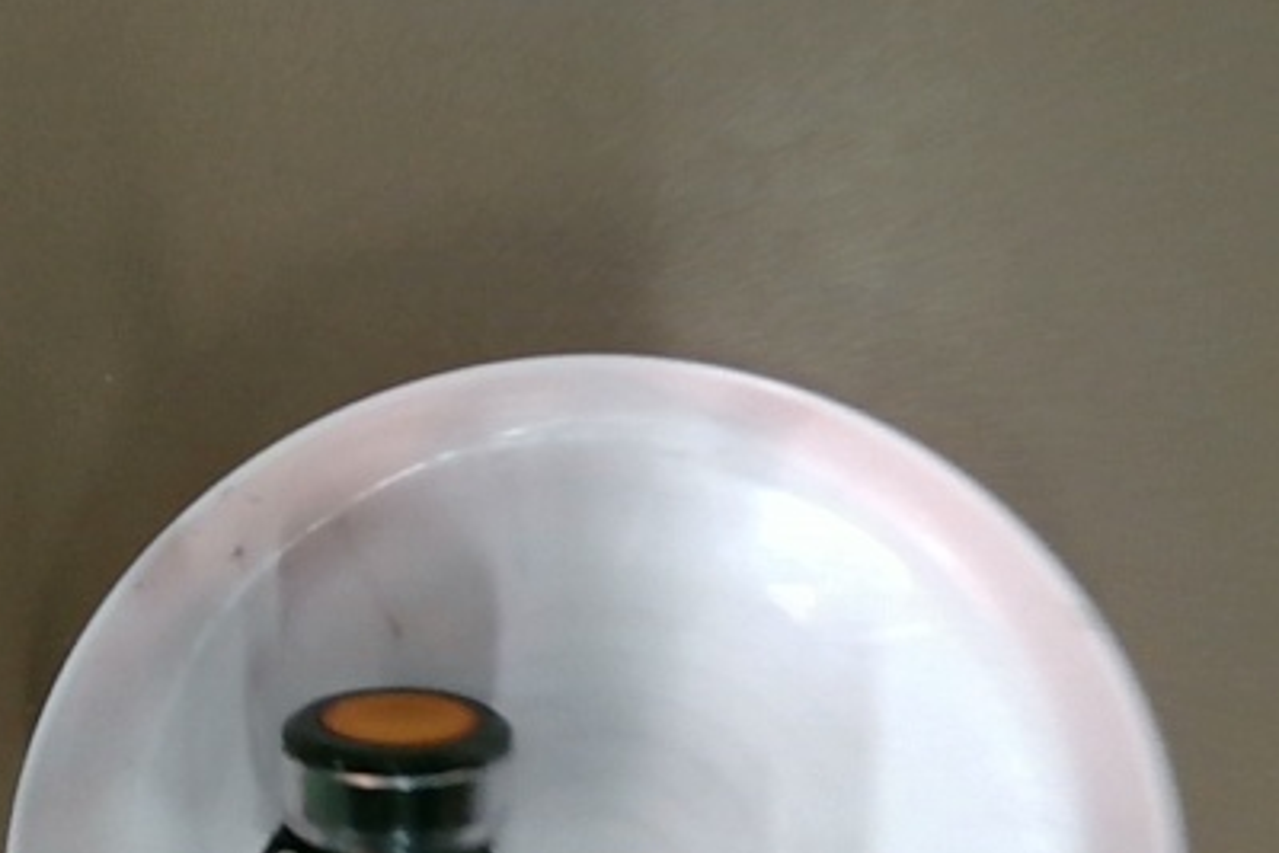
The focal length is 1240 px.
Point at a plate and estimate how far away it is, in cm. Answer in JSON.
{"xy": [839, 742], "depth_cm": 20.3}
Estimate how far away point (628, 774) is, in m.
0.204
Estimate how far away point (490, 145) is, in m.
0.190
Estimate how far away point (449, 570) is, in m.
0.197
